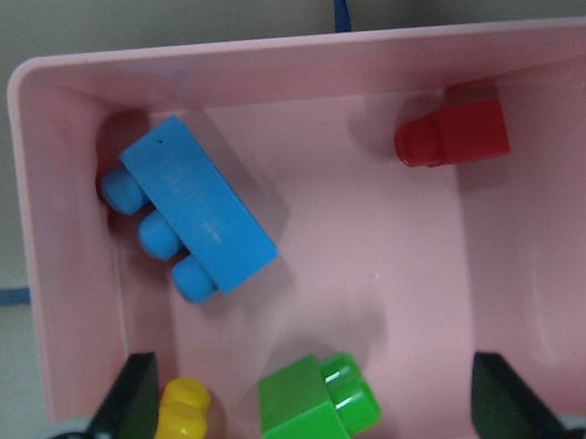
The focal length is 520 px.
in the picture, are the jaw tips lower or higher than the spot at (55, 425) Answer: In the picture, the jaw tips appear higher than the spot at (55, 425).
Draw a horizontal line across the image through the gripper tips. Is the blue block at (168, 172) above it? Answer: Yes.
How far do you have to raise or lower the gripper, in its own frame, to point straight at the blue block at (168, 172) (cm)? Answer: The gripper should go 4.6 centimetres up.
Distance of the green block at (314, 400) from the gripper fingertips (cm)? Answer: Approximately 11.2 centimetres.
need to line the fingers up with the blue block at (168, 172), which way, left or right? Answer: It's left for the blue block at (168, 172).
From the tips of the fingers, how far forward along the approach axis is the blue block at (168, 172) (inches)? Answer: Roughly 4.6 inches.
